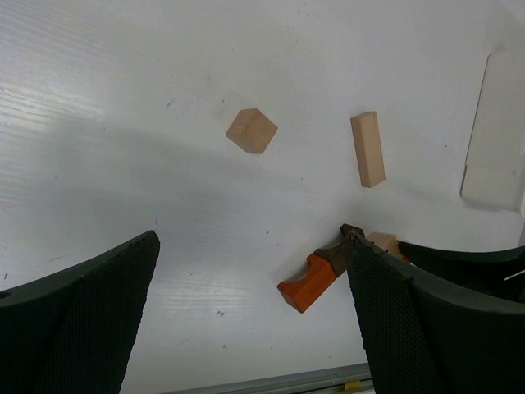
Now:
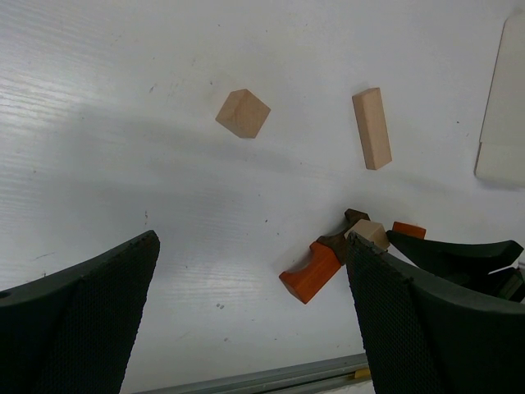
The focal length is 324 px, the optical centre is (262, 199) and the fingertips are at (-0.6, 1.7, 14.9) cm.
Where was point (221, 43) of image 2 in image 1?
[234, 65]
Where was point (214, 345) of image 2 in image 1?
[213, 352]
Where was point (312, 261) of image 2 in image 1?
[309, 272]
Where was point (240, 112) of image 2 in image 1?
[250, 129]
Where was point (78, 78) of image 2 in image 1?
[102, 92]
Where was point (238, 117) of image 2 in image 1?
[248, 133]
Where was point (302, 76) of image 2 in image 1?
[306, 98]
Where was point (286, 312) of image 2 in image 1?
[283, 321]
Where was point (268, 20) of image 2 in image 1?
[278, 45]
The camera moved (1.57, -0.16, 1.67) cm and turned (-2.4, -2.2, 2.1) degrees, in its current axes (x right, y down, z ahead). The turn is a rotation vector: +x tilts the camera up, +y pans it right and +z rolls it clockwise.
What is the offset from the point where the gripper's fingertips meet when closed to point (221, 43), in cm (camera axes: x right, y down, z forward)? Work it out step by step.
Same point in image 1: (234, 65)
Lens distortion: small
Without the rotation = (234, 65) rotated by (2.4, 2.2, -2.1) degrees = (241, 50)
Shift in x = 241 - 221 = 20 px
Pixels from centre = 241 - 262 = -21 px
Depth = (focal length * move right - pixels from centre * move ahead) / shift = (324 * 1.57 - (-21) * 1.67) / 20 = (508.68 - (-35.07)) / 20 = 543.75 / 20 = 27.2 cm
Right of the camera = (x - centre x) * depth / focal length = (221 - 262) * 27.2 / 324 = -3.4 cm
Down from the camera = (y - centre y) * depth / focal length = (43 - 199) * 27.2 / 324 = -13.1 cm
Offset = (right, down, depth) - fingertips = (-3.4, -13.1, 27.2) - (-0.6, 1.7, 14.9) = (-2.8, -14.8, 12.3) cm
If I closed now, would that point be between the fingertips? no
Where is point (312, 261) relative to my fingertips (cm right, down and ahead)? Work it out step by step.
Same point in image 1: (309, 272)
Lens distortion: small, but there's too little parallax to triangulate reliably
Depth ~ 34.6 cm
Right of the camera = (x - centre x) * depth / focal length = (312 - 262) * 34.6 / 324 = 5.3 cm
Down from the camera = (y - centre y) * depth / focal length = (261 - 199) * 34.6 / 324 = 6.6 cm
Offset = (right, down, depth) - fingertips = (5.3, 6.6, 34.6) - (-0.6, 1.7, 14.9) = (5.9, 4.9, 19.7) cm
If I closed now, would that point be between the fingertips? no
